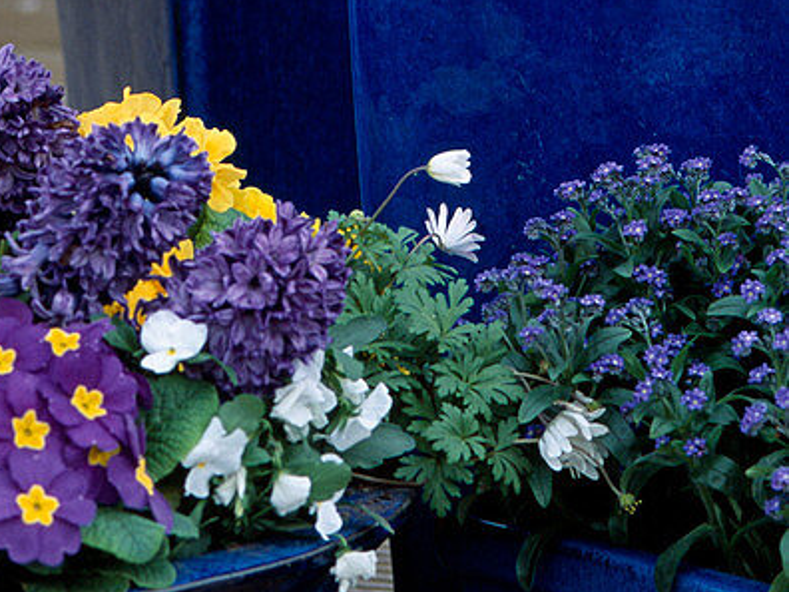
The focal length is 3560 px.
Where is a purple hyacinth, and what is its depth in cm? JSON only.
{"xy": [106, 218], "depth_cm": 124.7}
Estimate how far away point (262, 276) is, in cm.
122.7
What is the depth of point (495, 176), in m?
1.411
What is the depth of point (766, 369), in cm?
123.8
